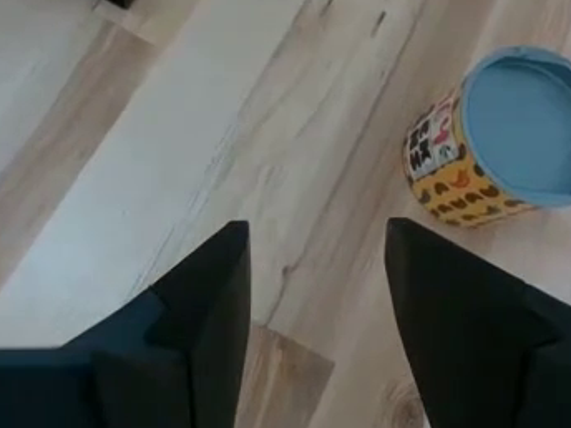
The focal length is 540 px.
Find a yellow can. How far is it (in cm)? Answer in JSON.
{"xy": [508, 145], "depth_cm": 20.3}
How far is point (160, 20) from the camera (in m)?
0.252
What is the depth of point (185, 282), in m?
0.076
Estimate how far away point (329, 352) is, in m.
0.222
